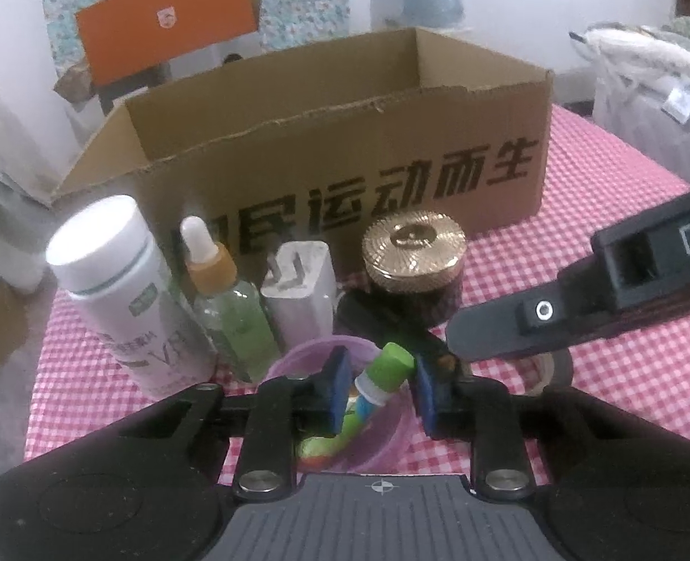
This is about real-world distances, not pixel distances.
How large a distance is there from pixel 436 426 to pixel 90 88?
1.077 m

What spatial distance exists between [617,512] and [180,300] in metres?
0.199

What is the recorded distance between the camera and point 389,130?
21.0cm

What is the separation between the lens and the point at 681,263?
0.197 ft

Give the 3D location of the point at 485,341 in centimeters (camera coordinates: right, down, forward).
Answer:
(4.1, 1.8, 11.8)

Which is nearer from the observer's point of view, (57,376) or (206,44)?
(57,376)

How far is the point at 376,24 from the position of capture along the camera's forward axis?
1536mm

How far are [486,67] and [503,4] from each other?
180.8cm

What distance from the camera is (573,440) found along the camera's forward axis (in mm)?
68

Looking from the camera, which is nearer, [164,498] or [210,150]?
[164,498]

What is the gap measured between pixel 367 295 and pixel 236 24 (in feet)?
3.056

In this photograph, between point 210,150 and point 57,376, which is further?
point 57,376

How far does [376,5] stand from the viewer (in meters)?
1.480

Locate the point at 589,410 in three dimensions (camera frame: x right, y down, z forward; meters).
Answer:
(0.053, 0.029, 0.078)

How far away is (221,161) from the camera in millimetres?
195

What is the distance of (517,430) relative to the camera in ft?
0.252

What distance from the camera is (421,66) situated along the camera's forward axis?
0.384 metres

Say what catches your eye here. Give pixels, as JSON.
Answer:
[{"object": "green-capped tube", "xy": [380, 388]}, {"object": "purple bowl", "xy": [391, 444]}]
